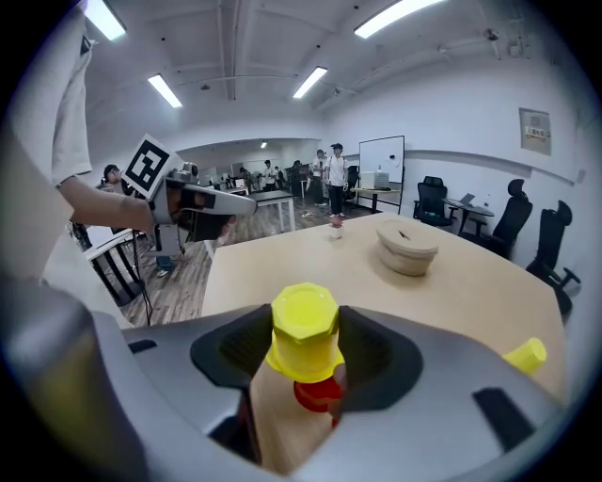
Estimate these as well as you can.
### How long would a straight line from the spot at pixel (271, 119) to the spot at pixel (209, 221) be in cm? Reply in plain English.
The direct distance between the spot at pixel (271, 119) and the spot at pixel (209, 221) works out to 467 cm.

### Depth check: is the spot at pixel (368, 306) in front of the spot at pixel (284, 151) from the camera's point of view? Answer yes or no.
yes

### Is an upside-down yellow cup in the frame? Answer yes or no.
yes

